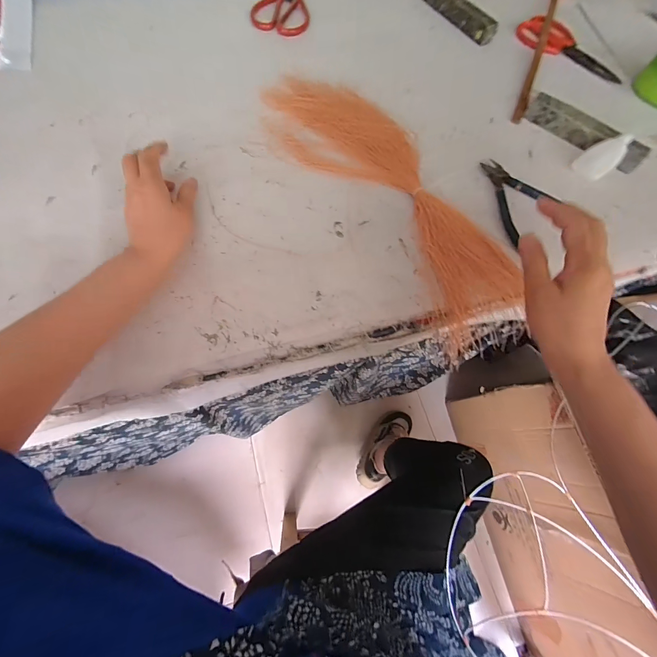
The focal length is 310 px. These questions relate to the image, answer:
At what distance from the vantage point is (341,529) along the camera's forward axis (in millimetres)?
812

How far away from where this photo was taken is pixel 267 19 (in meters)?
0.541

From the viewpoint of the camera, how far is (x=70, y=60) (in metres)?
0.465

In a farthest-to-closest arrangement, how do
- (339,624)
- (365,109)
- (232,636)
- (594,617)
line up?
(594,617)
(365,109)
(339,624)
(232,636)

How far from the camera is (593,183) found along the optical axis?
46.0 cm

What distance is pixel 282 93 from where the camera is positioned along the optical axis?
0.477 m

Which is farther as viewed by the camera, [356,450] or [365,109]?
[356,450]

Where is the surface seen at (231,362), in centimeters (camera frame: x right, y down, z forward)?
(-10.4, 3.6, 33.3)

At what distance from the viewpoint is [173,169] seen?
403 mm

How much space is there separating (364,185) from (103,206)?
0.338 metres

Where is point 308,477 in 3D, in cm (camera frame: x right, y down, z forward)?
(-6.9, 48.5, 104.5)

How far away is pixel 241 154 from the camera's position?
43.3 cm

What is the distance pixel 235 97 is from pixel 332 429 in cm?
95.1

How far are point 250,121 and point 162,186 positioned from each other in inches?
8.17

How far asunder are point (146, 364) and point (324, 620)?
30.2 cm

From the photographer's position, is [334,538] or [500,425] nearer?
[334,538]

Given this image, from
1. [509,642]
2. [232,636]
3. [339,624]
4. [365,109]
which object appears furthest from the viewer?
[509,642]

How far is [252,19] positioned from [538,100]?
50.8cm

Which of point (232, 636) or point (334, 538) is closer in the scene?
point (232, 636)

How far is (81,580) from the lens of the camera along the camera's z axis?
18.4cm

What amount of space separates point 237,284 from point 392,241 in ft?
0.665

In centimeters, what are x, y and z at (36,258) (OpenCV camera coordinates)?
(-33.1, -7.9, 34.0)

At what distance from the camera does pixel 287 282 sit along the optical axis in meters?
0.368
